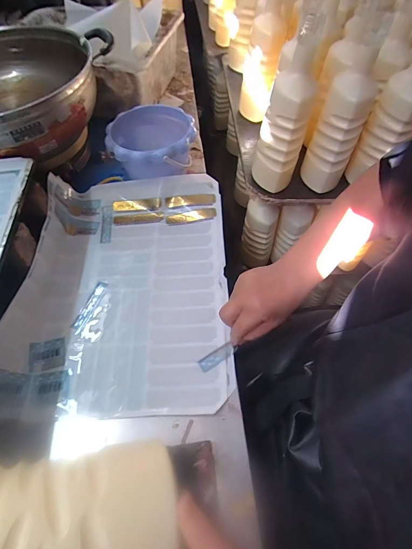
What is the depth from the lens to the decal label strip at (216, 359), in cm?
43.3
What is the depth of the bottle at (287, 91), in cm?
49.8
